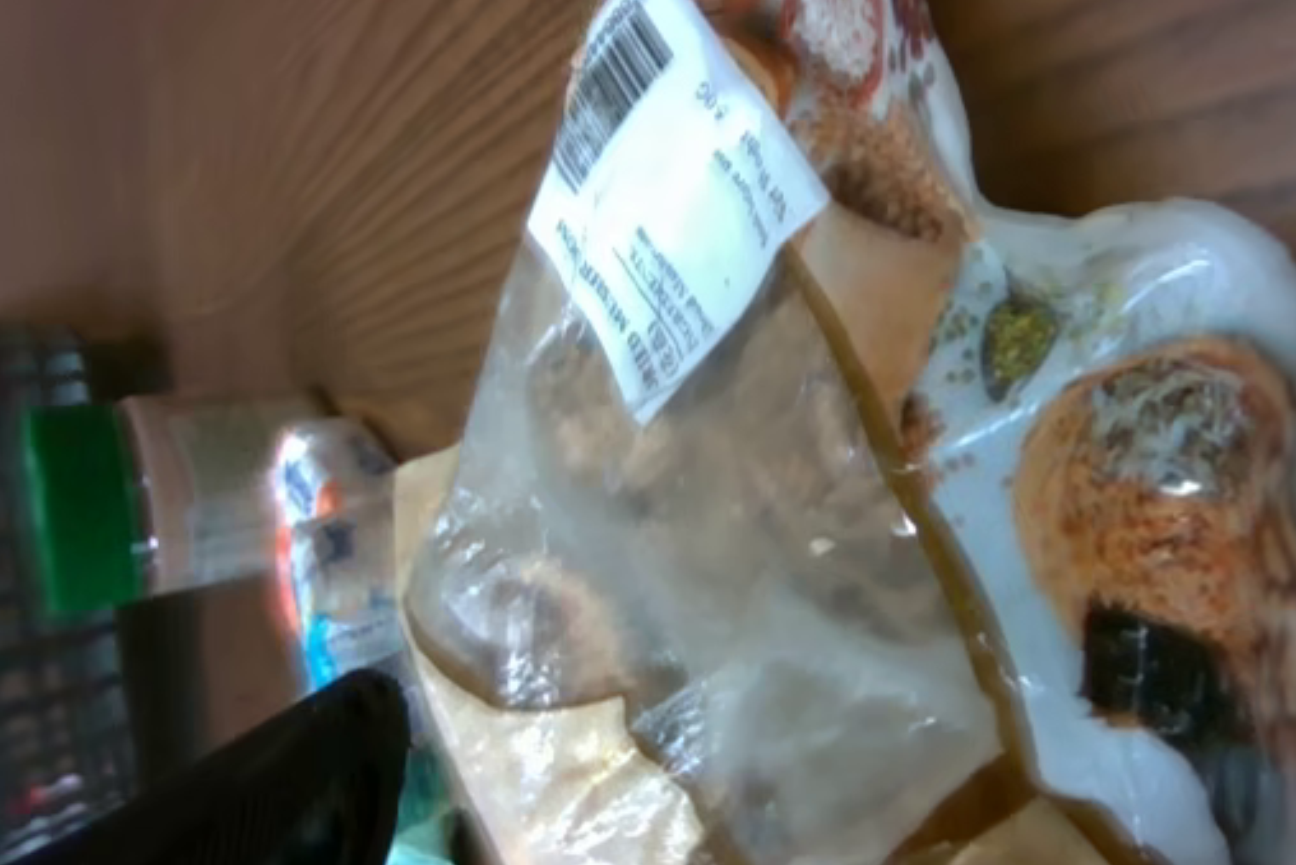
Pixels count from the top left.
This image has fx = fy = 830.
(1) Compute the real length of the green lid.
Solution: Roughly 6.7 cm
